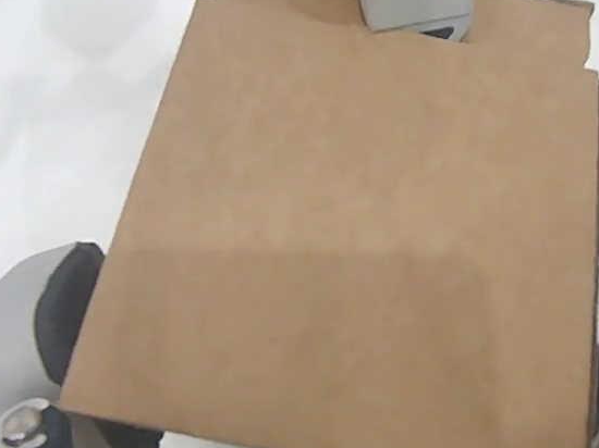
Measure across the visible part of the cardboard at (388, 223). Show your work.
True span ≈ 8.2 cm
Edge pixels: (135, 176), (598, 262)
Span in pixels = sqrt((598 - 135)^2 + (262 - 176)^2) = 471 px
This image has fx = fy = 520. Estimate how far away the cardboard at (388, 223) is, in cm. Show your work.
Distance from the camera = focal length * true span / span in pixels = 520 * 8.2 / 471 = 9.1 cm
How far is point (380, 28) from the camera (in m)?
0.102
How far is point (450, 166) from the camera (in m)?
0.093
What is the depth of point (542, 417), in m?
0.080
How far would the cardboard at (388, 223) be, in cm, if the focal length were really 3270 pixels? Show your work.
Distance from the camera = focal length * true span / span in pixels = 3270 * 8.2 / 471 = 56.9 cm
